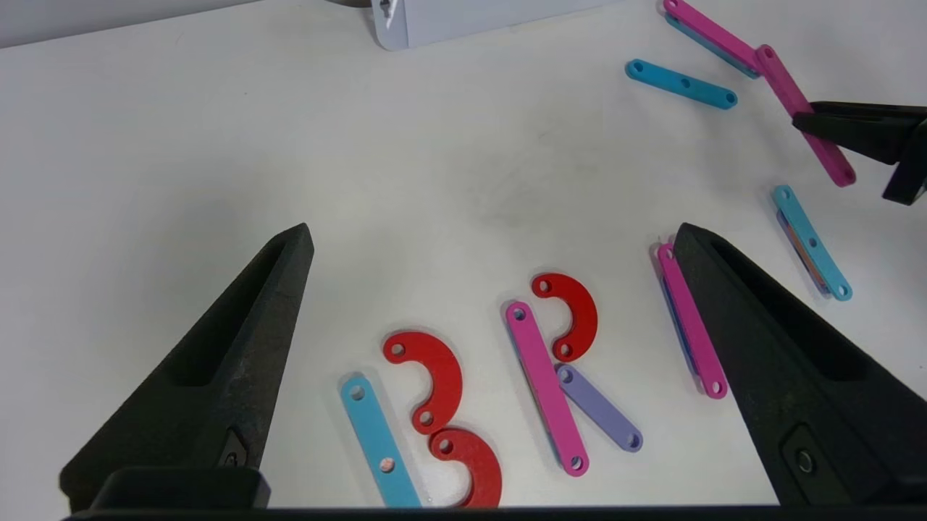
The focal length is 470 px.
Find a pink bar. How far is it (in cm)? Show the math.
Location: (519, 319)
Edges: (513, 303), (580, 475)
Span in the image = sqrt((580 - 513)**2 + (475 - 303)**2) = 185 px
Actual span ~ 13.0 cm
Depth = focal length * actual span / span in the image = 470 * 13.0 / 185 = 33.0 cm
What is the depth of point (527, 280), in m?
0.363
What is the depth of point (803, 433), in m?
0.080
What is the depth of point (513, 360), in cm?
34.6
